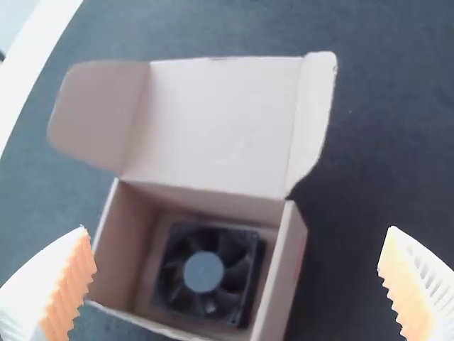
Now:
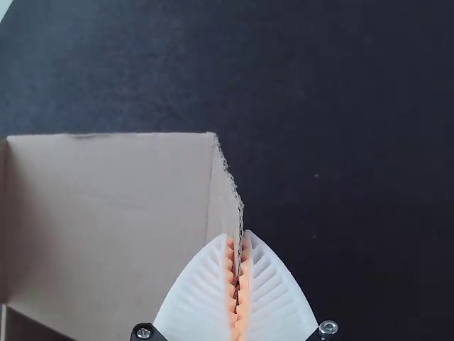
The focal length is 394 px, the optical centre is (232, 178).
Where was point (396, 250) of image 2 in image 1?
[403, 160]
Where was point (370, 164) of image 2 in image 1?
[385, 108]
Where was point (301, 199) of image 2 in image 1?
[340, 126]
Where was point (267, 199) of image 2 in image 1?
hidden
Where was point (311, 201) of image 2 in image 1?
[346, 127]
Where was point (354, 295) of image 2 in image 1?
[375, 186]
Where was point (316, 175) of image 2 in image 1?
[350, 113]
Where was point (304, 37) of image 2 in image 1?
[343, 31]
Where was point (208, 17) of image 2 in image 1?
[275, 13]
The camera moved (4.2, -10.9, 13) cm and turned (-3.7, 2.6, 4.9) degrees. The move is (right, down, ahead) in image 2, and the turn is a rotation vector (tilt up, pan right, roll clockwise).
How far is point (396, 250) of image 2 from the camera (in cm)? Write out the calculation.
Match in image 1: (403, 160)
Lens distortion: too large to triangulate
Depth ≈ 25.0 cm
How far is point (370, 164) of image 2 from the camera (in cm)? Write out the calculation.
Match in image 1: (385, 108)
Lens distortion: too large to triangulate
Depth ≈ 27.8 cm
